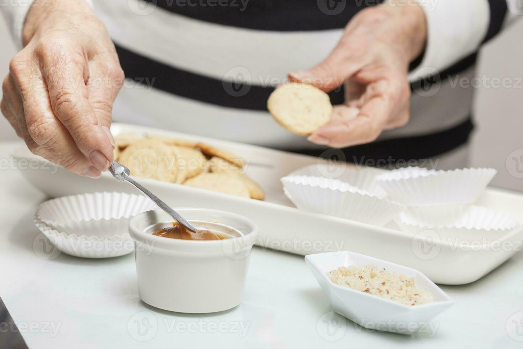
In this image, which is closer: the round cookie at (x=219, y=183) or the metal spoon? Reply in plain English. -> The metal spoon, by the look of it.
In this image, which is closer: the fluted paper baking cup at (x=339, y=199) or the white ceramic ramekin? Reply in plain English. -> The white ceramic ramekin, by the look of it.
In this image, which is closer: pixel (x=436, y=185) or the small white dish at (x=373, y=303)? Reply in plain English. -> The small white dish at (x=373, y=303), by the look of it.
In this image, which is closer: pixel (x=22, y=279) or pixel (x=162, y=52)? Reply in plain English. -> Pixel (x=22, y=279), by the look of it.
What's the camera's distance to pixel (x=299, y=223) (metres)? Reply in plain English. -> 0.611 metres, roughly.
So how far is the small white dish at (x=373, y=303) from the metal spoon at (x=125, y=176) (metres)? Reply in plain English. -> Close to 0.204 metres.
What distance separates the white ceramic ramekin at (x=192, y=262) from the fluted paper baking cup at (x=339, y=199) (metres)? Reply in plain English. -> That's roughly 0.157 metres.
